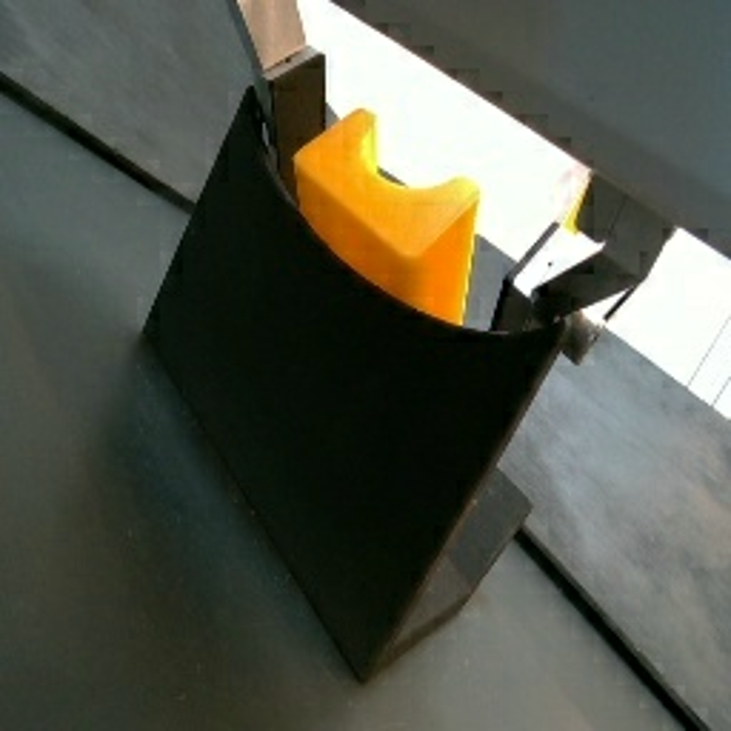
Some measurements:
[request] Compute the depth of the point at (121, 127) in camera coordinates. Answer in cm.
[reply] Approx. 32.6 centimetres
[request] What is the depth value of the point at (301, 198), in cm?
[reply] Approx. 12.9 centimetres
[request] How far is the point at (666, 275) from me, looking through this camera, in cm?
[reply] Approx. 47.8 centimetres
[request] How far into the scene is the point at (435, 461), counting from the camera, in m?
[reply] Approx. 0.100 metres
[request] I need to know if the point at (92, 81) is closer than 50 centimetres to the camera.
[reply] Yes
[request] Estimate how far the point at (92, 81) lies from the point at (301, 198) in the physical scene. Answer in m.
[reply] Approx. 0.274 metres
